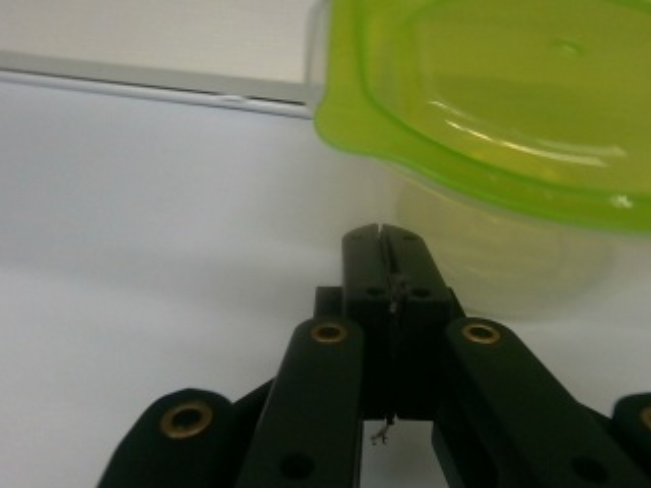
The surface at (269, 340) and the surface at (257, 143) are 79 mm apart.
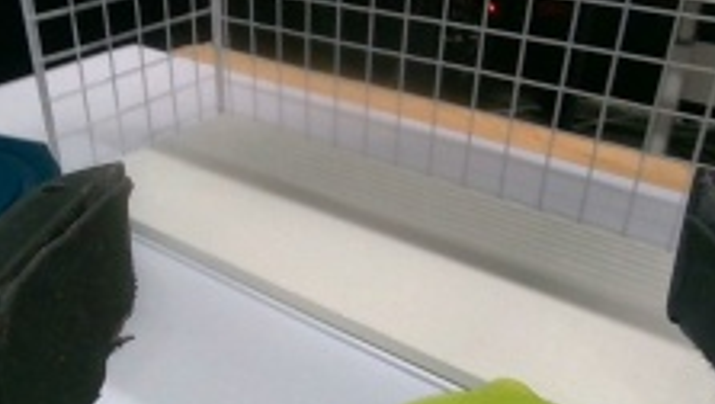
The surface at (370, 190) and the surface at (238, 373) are 168 mm apart.
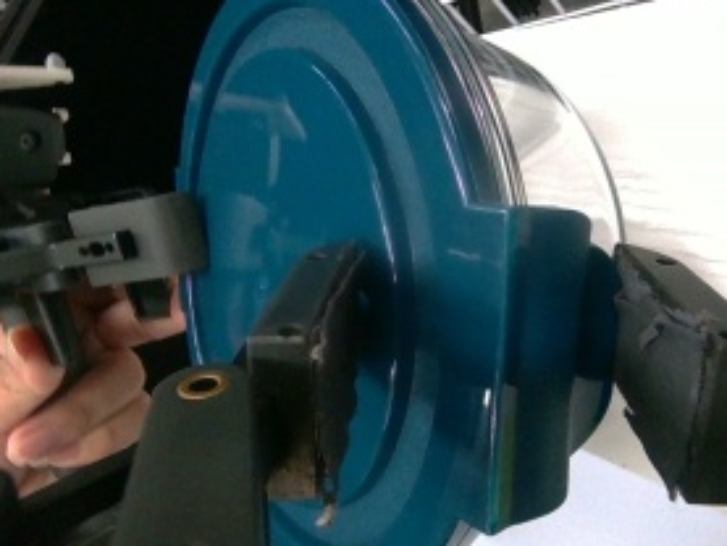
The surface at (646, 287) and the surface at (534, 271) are 18 mm apart.
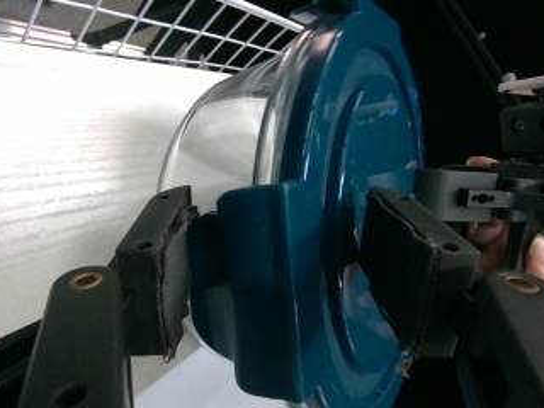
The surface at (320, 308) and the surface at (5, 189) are 311 mm apart.
